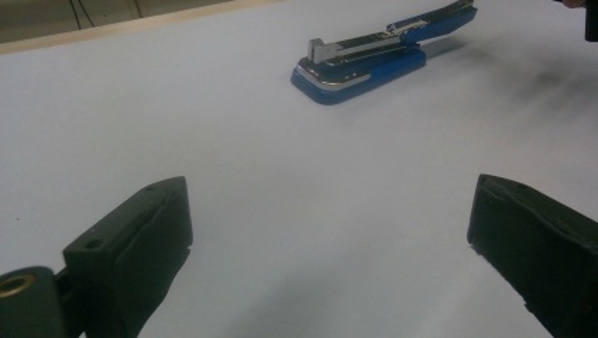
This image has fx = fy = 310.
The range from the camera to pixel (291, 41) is 33 cm.
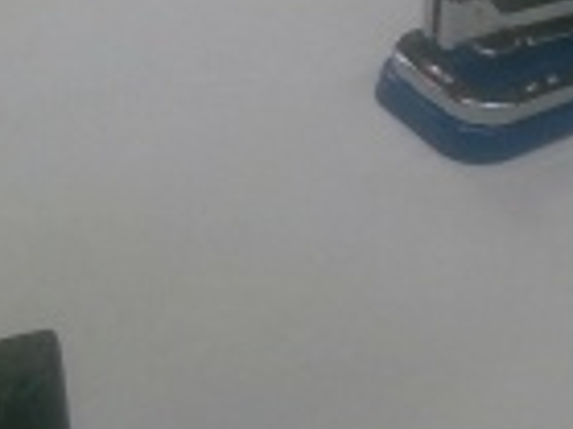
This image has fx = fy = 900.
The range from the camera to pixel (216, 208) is 25 cm.
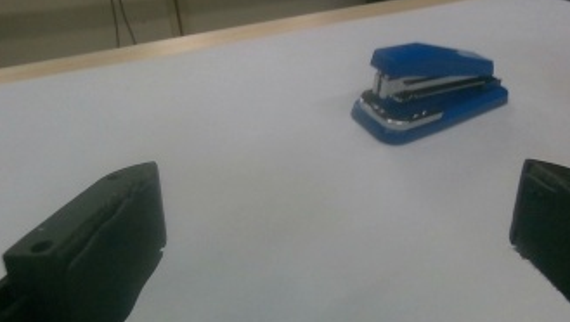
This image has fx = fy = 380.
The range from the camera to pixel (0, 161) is 27 cm.
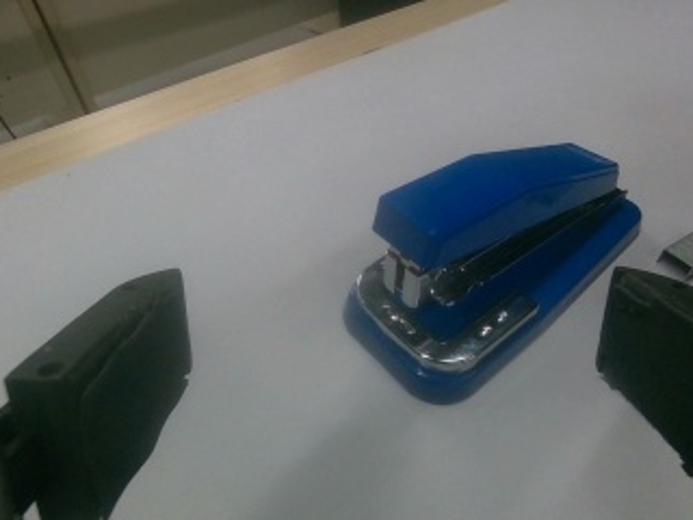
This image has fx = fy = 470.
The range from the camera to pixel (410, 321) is 16 cm.
